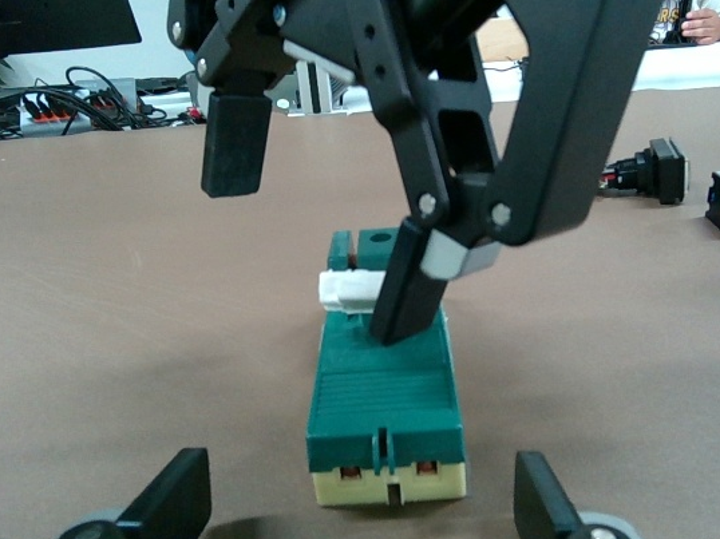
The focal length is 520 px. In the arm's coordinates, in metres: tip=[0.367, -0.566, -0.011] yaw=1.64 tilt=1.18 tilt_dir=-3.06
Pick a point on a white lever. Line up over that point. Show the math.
White lever: at (355, 289)
Where the gripper would land: (362, 479)
Offset right in the picture ~ 0.001 m
Offset up in the picture ~ 0.028 m
Picture right, in the arm's axes = (cos(yaw), sin(yaw)) = (cos(1.64), sin(1.64)) = (-0.069, 0.998)
Picture up, in the arm's axes = (-sin(yaw), cos(yaw)) = (-0.998, -0.069)
Move = offset right * picture right + offset up * picture up = 0.001 * (-0.069, 0.998) + 0.028 * (-0.998, -0.069) = (-0.028, -0.001) m
Target = tip + move = (0.367, -0.566) + (-0.028, -0.001) = (0.339, -0.567) m
Length of the move = sqrt((-0.028)**2 + (-0.001)**2) = 0.028 m
Lined up before moving (within 0.02 m)? 0.028 >= 0.02, so no
